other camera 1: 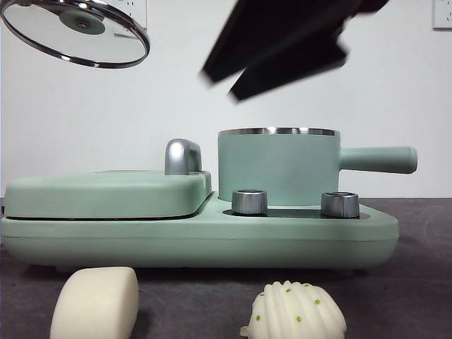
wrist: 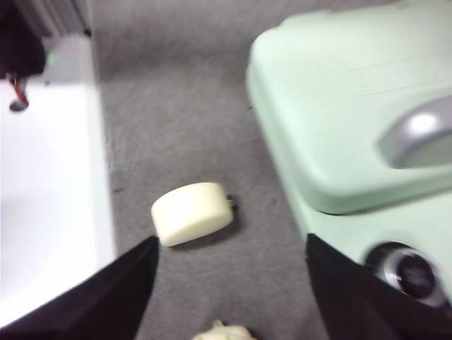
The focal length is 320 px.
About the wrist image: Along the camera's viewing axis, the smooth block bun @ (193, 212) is 0.243 m out.
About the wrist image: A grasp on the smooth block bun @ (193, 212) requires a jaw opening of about 0.044 m.
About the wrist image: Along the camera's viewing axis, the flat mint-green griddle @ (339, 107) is 0.224 m out.
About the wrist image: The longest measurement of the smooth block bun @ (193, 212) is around 0.065 m.
